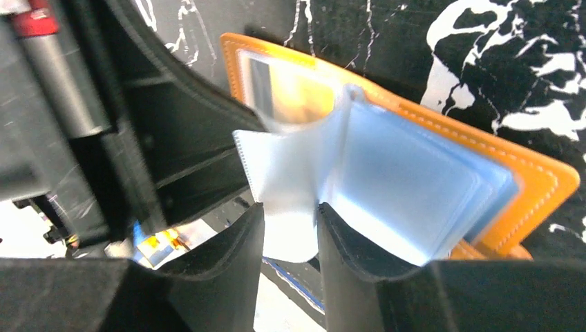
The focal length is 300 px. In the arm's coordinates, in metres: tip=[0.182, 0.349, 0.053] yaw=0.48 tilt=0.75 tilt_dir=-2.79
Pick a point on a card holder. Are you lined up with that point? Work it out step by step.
Card holder: at (546, 179)
Spot straight below the gripper: (289, 207)
Offset right in the image ≈ 0.079 m
Offset up in the image ≈ 0.052 m
Image right, in the arm's axes = (cos(yaw), sin(yaw)) = (cos(0.48), sin(0.48)) = (0.887, 0.462)
Image up, in the arm's axes = (-sin(yaw), cos(yaw)) = (-0.462, 0.887)
Move = offset right × image right + offset up × image up = 0.079 × (0.887, 0.462) + 0.052 × (-0.462, 0.887) = (0.046, 0.083) m
New position = tip + move = (0.182, 0.349) + (0.046, 0.083) = (0.228, 0.432) m
Length of the move = √(0.046² + 0.083²) = 0.095 m
Lined up (within 0.02 m)? 0.095 ≥ 0.02, so no
